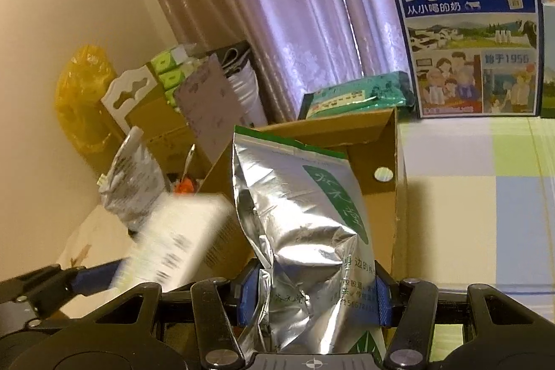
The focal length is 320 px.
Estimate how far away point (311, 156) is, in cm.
15.8
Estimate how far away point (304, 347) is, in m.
0.102
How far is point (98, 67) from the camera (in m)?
1.075
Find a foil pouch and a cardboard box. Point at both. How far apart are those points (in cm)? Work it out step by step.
Foil pouch: at (298, 202), depth ≈ 12.9 cm
Cardboard box: at (369, 140), depth ≈ 36.4 cm
Offset across the image ≈ 9.6 cm
Depth offset = 36.4 - 12.9 = 23.5 cm
Total distance = √(offset across the image² + depth offset²) = √(9.6² + 23.5²) = 25.4 cm
